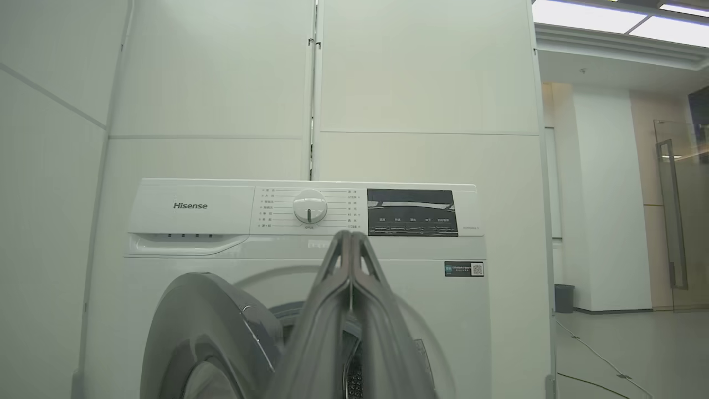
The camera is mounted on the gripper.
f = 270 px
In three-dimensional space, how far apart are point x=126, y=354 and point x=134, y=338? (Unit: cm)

2.6

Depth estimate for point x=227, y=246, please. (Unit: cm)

41.4

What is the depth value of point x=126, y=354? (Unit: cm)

38.4

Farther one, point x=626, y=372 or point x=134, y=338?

point x=626, y=372

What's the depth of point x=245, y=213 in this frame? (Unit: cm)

42.5

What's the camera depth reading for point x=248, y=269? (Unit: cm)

41.5

